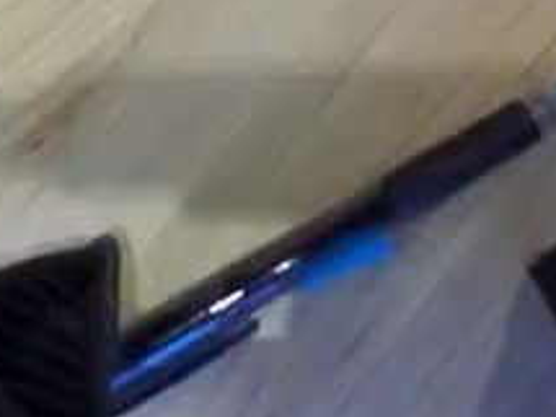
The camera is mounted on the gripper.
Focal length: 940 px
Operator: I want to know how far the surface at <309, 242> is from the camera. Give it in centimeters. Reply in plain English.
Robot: In this image, the depth of the surface at <309, 242> is roughly 21.3cm.
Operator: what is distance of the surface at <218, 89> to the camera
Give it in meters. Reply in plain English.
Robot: From the lens, the surface at <218, 89> is about 0.222m away.
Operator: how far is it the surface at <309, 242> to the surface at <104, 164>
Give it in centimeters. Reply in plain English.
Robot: The segment joining the surface at <309, 242> and the surface at <104, 164> has a length of 5.1cm.
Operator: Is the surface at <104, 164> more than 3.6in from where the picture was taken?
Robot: Yes
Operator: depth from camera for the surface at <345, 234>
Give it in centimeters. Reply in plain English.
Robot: The estimated depth of the surface at <345, 234> from the camera is 21.2cm.
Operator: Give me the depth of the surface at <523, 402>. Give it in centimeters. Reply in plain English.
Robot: Along the camera's viewing axis, the surface at <523, 402> is 21.8cm out.
